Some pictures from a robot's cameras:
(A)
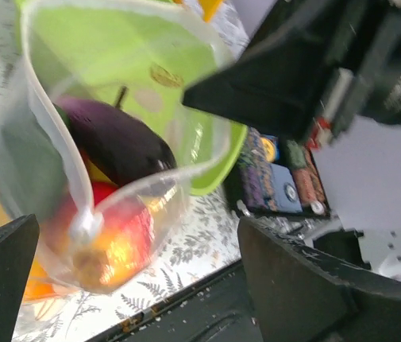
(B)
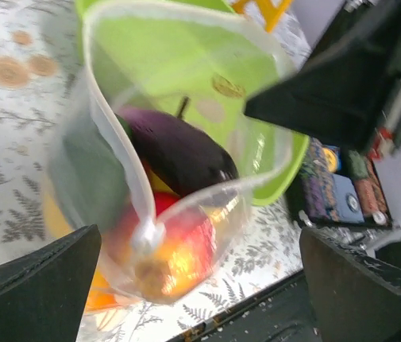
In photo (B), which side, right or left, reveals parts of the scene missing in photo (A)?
Left.

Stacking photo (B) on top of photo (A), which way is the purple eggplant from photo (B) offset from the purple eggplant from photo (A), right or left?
Right.

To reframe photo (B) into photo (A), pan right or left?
Right.

